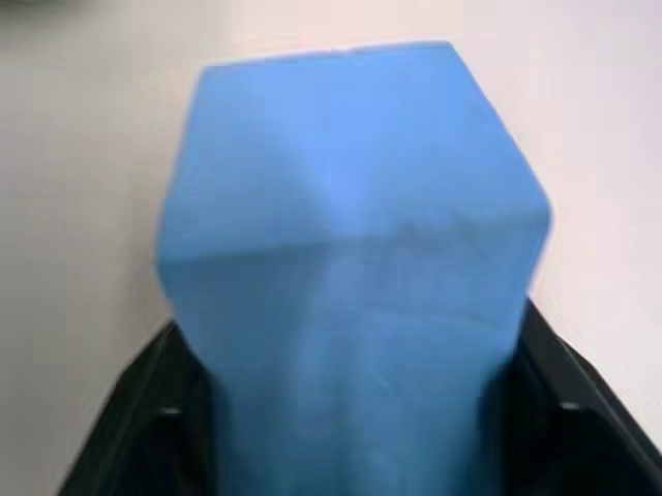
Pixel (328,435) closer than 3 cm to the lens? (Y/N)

N

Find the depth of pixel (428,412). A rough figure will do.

6 cm

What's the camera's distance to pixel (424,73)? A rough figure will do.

8 cm

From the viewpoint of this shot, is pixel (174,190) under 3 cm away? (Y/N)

N

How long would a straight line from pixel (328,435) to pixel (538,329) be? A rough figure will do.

4 cm

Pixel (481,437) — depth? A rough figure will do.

7 cm

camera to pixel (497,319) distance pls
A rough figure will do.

6 cm

